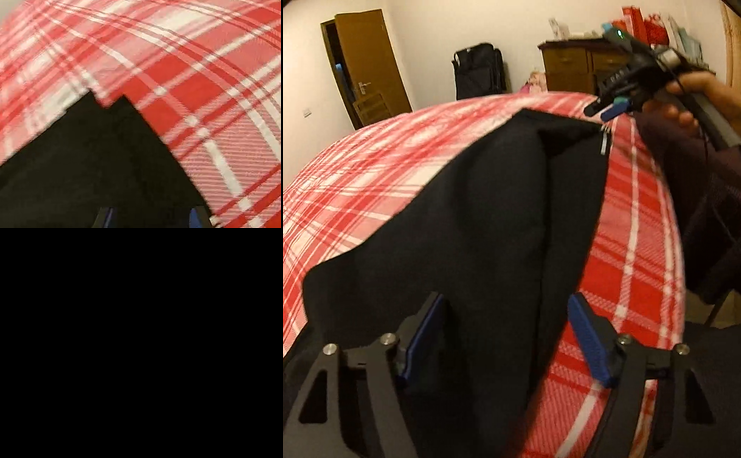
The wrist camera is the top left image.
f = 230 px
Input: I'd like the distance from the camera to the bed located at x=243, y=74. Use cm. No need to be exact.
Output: The photo places the bed located at x=243, y=74 at a depth of 17 centimeters.
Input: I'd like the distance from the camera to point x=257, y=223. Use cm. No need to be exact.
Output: The photo places point x=257, y=223 at a depth of 11 centimeters.
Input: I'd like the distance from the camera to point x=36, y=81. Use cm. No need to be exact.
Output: The photo places point x=36, y=81 at a depth of 32 centimeters.
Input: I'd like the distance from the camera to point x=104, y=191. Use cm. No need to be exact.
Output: The photo places point x=104, y=191 at a depth of 15 centimeters.
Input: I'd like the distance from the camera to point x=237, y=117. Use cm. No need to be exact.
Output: The photo places point x=237, y=117 at a depth of 15 centimeters.
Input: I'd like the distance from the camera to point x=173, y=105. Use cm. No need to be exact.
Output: The photo places point x=173, y=105 at a depth of 18 centimeters.
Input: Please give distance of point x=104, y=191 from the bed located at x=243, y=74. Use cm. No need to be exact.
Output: The 3D distance between point x=104, y=191 and the bed located at x=243, y=74 comes to 14 centimeters.
